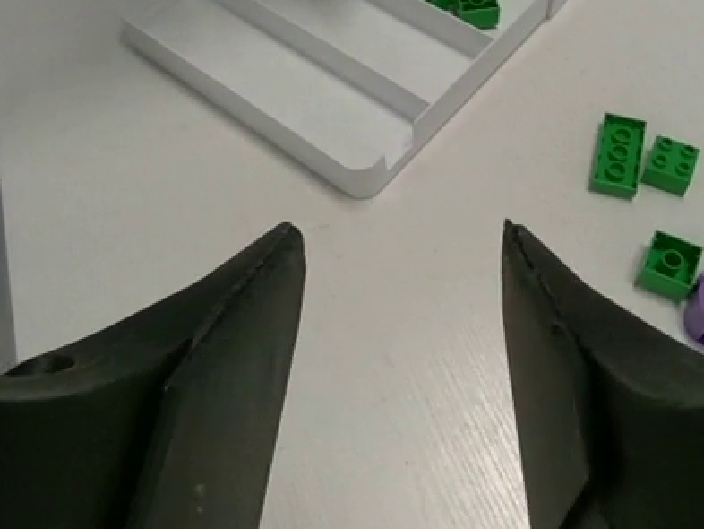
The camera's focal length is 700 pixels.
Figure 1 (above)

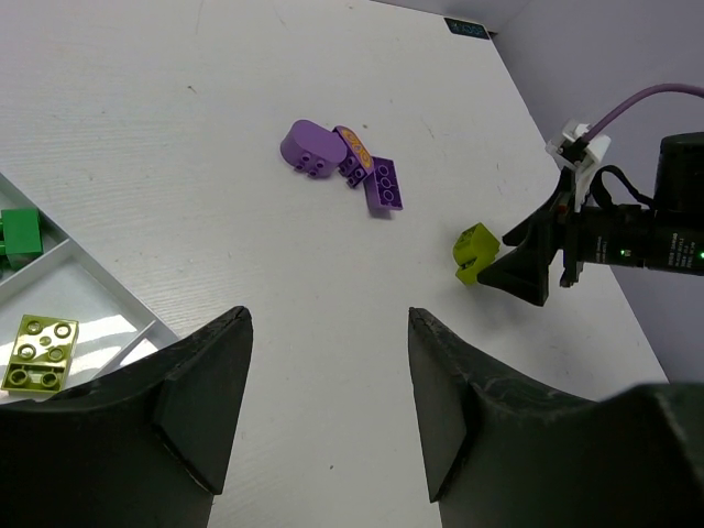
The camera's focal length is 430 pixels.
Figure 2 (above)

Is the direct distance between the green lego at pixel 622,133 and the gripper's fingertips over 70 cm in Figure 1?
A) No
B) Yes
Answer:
A
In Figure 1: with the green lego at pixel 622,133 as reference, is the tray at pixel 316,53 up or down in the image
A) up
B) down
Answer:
A
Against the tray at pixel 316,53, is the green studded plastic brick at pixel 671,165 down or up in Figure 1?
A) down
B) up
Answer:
A
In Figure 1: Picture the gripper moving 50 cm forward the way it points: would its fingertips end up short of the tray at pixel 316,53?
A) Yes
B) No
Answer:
B
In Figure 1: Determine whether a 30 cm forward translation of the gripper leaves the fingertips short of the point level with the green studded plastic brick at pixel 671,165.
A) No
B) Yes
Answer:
A
